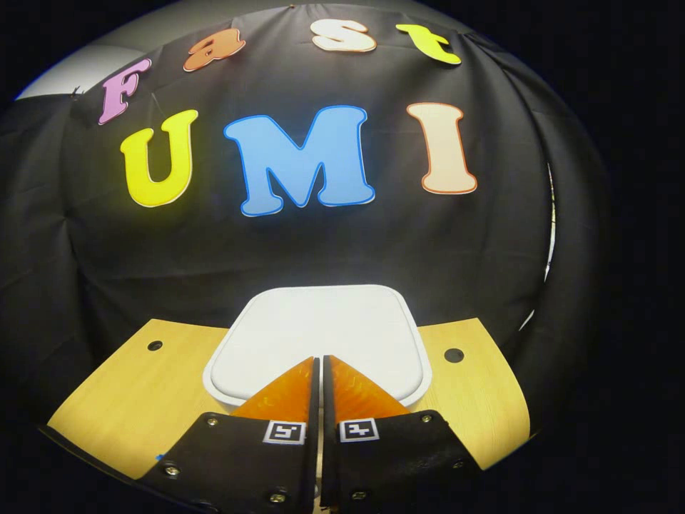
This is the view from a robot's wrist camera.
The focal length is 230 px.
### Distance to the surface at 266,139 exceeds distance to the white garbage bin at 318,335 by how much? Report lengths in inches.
10.0

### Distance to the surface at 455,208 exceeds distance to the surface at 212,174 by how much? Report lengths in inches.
3.7

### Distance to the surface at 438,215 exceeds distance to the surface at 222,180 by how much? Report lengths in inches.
3.5

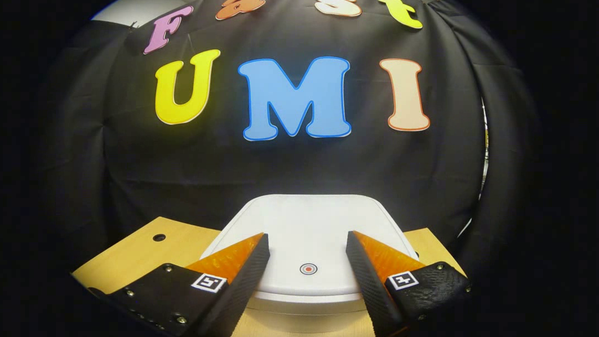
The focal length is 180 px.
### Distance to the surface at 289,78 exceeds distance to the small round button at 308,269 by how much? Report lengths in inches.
14.2

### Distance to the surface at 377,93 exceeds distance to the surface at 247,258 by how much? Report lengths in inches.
15.1

